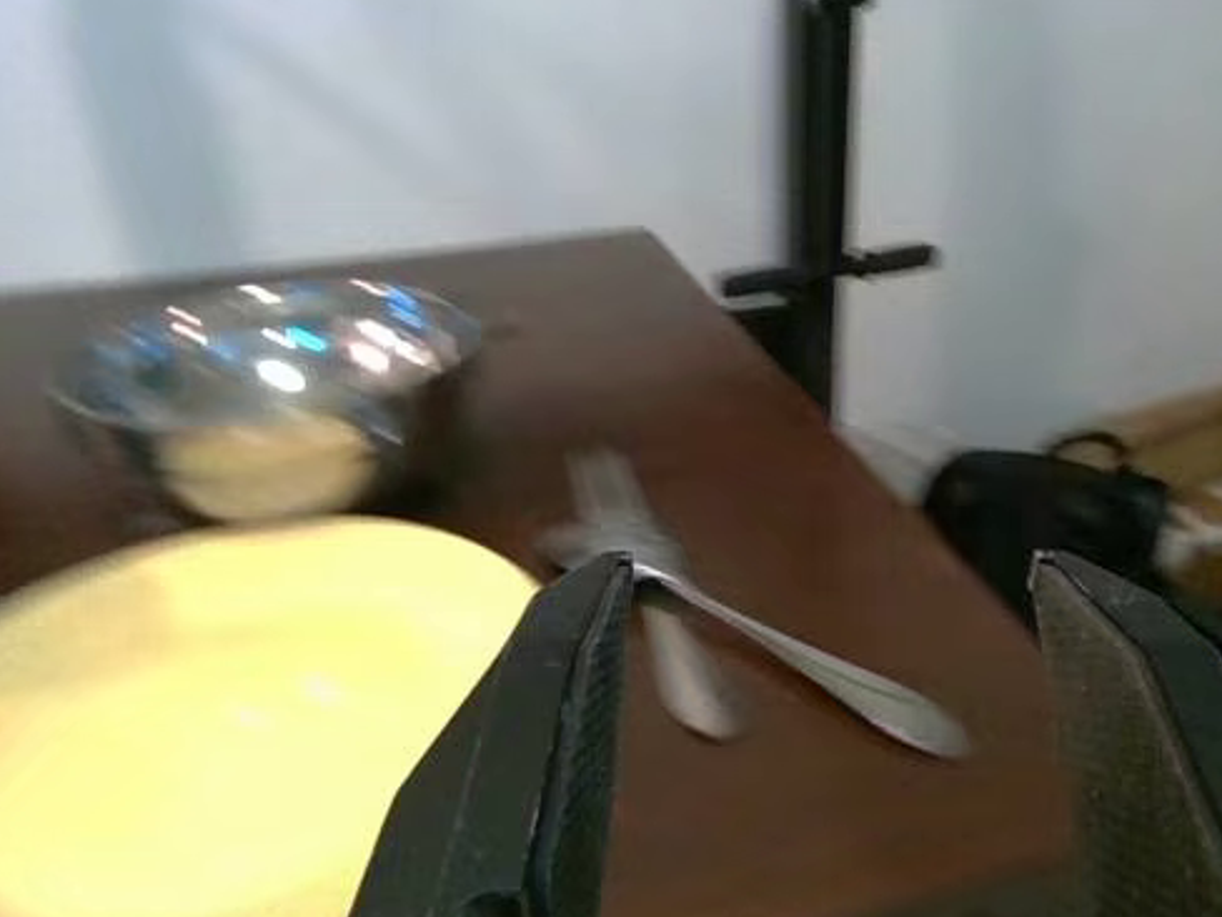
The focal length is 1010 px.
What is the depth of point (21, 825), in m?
0.280
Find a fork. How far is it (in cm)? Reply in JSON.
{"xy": [612, 504], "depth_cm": 43.3}
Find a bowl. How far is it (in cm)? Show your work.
Position in the image: (329, 427)
Opposite edges: (74, 420), (457, 382)
Apparent size = sqrt((457 - 74)^2 + (420 - 382)^2) = 385 px
True size ≈ 14.5 cm
Distance = focal length * true size / apparent size = 1010 * 14.5 / 385 = 38.0 cm
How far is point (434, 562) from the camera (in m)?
0.378
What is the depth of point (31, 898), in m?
0.257
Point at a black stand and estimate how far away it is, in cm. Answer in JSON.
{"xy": [797, 321], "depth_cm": 108.6}
